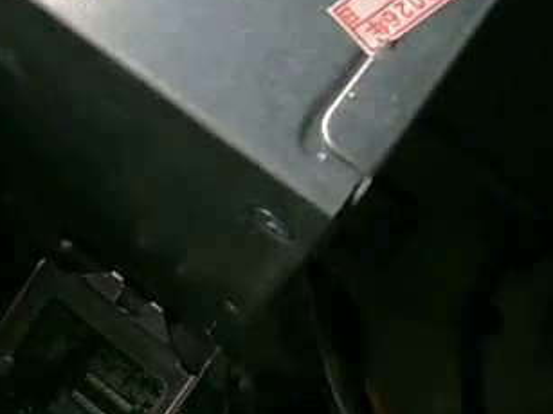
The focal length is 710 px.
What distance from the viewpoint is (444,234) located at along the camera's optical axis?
0.226m

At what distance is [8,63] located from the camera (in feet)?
0.310

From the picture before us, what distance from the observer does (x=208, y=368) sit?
19.5 centimetres

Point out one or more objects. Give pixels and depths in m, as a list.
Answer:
- socket (74, 378): 0.192 m

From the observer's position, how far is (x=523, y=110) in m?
0.199

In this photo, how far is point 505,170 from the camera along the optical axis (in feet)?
0.747

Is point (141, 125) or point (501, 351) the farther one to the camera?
point (501, 351)

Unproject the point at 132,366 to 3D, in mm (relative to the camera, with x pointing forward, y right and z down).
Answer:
(195, -39, 42)

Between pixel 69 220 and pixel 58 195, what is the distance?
0.027 metres

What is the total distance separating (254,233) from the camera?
0.274 feet

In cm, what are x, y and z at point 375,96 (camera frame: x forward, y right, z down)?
(6.8, 0.9, -1.1)

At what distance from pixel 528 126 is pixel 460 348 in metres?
0.068

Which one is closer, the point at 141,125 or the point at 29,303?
the point at 141,125

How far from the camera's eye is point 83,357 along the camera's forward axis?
19.3 centimetres

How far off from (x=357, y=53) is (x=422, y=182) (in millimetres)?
165

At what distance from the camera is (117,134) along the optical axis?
8.7cm

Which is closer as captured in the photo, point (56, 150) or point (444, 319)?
point (56, 150)
